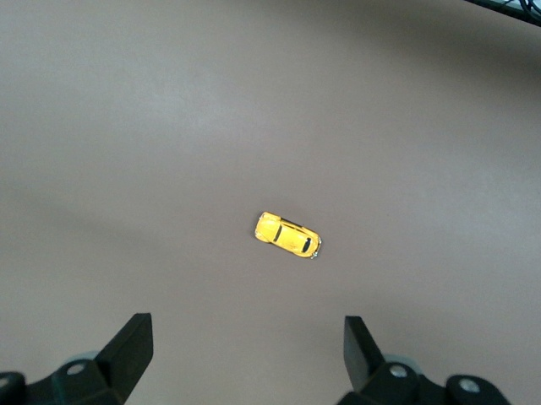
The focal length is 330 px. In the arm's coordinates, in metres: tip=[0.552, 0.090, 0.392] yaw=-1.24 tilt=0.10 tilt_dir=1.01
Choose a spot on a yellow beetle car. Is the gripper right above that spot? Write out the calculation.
Yellow beetle car: pixel (275, 229)
Spot straight below the gripper: (278, 233)
Error right in the picture: about -0.006 m
Error up in the picture: about 0.005 m
Picture right, in the arm's axes = (cos(yaw), sin(yaw)) = (cos(-1.24), sin(-1.24)) = (0.325, -0.946)
Picture up, in the arm's axes = (-sin(yaw), cos(yaw)) = (0.946, 0.325)
Move = error right * picture right + error up * picture up = -0.006 * (0.325, -0.946) + 0.005 * (0.946, 0.325) = (0.003, 0.007) m
New position = tip + move = (0.552, 0.090) + (0.003, 0.007) = (0.555, 0.097) m
Length of the move = sqrt(0.003^2 + 0.007^2) = 0.008 m
Lined up (within 0.02 m)? 0.008 < 0.02, so yes
